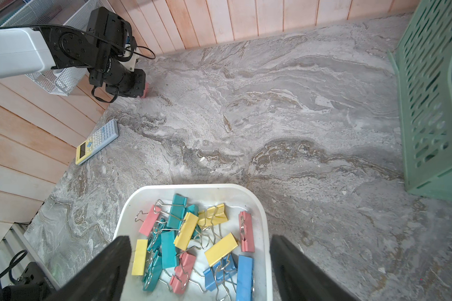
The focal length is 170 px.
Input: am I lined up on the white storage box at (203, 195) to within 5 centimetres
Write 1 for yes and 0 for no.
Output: 0
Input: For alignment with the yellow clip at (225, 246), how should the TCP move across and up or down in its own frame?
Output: right by 3.4 centimetres and down by 14.6 centimetres
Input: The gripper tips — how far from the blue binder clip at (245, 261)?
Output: 18.0 centimetres
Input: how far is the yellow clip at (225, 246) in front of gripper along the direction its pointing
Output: 10.1 centimetres
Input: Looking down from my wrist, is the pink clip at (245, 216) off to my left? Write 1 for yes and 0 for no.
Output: 0
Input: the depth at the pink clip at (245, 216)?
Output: 26.8 centimetres
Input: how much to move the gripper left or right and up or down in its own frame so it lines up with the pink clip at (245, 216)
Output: right by 6.8 centimetres and down by 12.3 centimetres
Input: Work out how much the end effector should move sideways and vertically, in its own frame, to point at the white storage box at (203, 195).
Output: right by 0.2 centimetres and down by 10.4 centimetres
